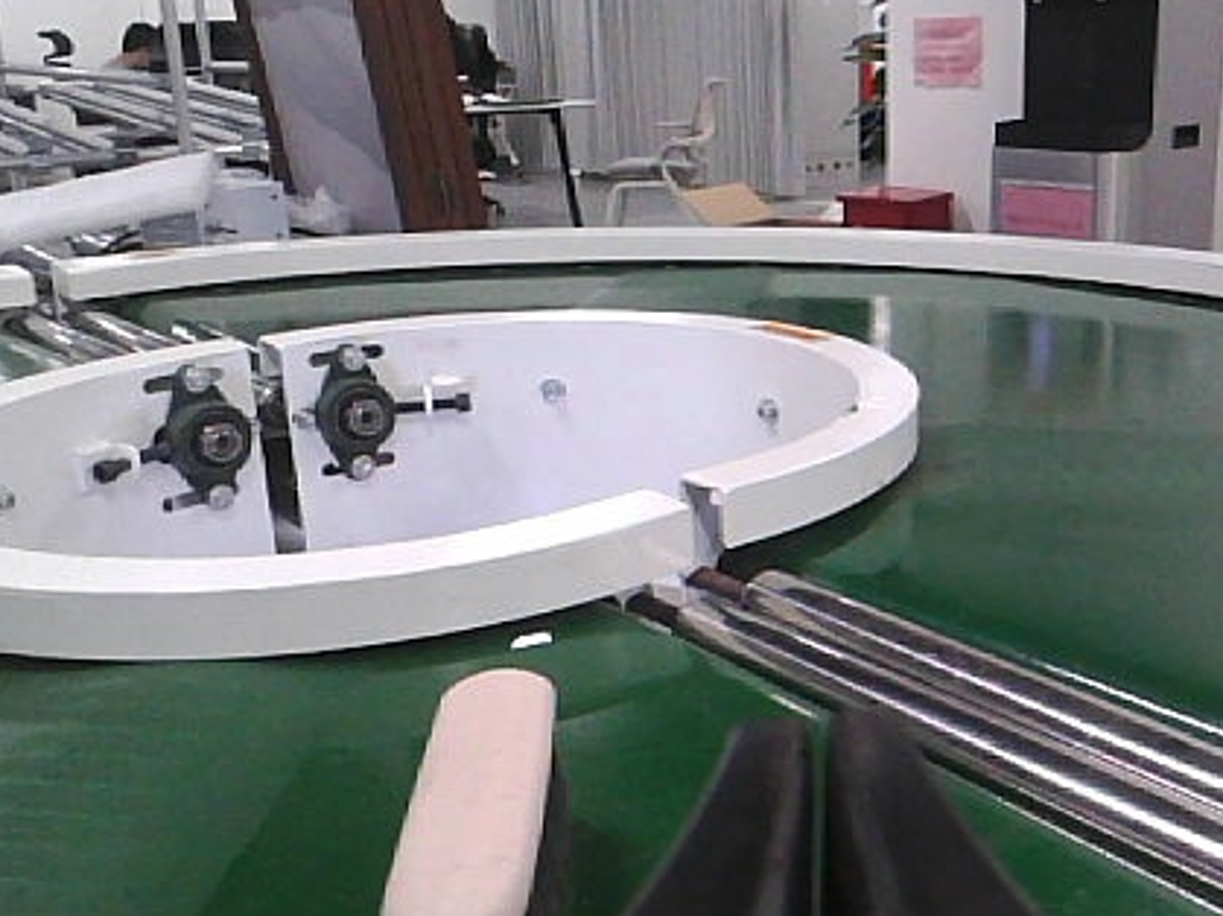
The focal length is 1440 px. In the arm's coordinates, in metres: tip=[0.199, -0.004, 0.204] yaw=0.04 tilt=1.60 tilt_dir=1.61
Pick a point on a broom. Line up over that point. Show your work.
Broom: at (453, 873)
Where the gripper would land: below the image
Offset right in the image ≈ -0.089 m
Offset up in the image ≈ 0.205 m
Image right, in the arm's axes = (cos(yaw), sin(yaw)) = (cos(0.04), sin(0.04)) = (0.999, 0.040)
Image up, in the arm's axes = (-sin(yaw), cos(yaw)) = (-0.040, 0.999)
Move = offset right × image right + offset up × image up = -0.089 × (0.999, 0.040) + 0.205 × (-0.040, 0.999) = (-0.097, 0.201) m
Goal = tip + move = (0.199, -0.004) + (-0.097, 0.201) = (0.102, 0.197) m
Length of the move = √((-0.097)² + 0.201²) = 0.223 m
Lined up before moving (within 0.02 m)? 0.223 ≥ 0.02, so no
